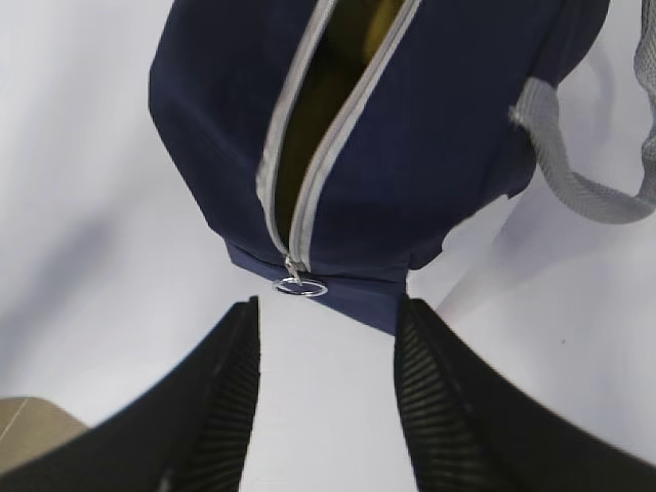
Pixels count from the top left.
closer one (the bag at x=431, y=133, the point at x=325, y=439) ... the bag at x=431, y=133
depth reading for the point at x=431, y=165 ... 178 millimeters
the point at x=324, y=230 distance from lens ... 191 millimeters
depth reading for the point at x=493, y=200 ... 192 millimeters
measured depth of the point at x=457, y=32 ... 169 millimeters
